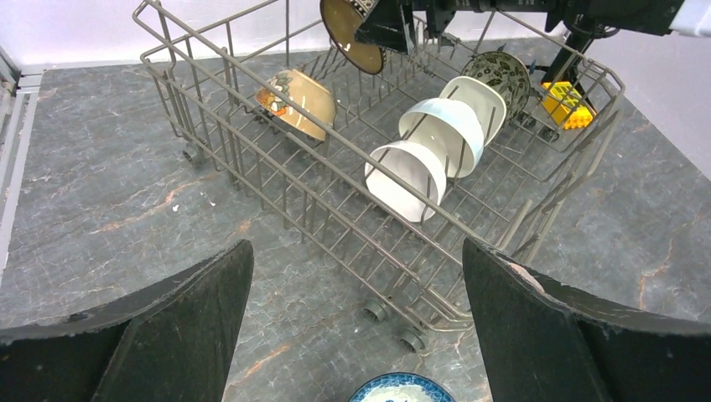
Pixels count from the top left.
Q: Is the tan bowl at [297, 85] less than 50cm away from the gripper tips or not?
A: yes
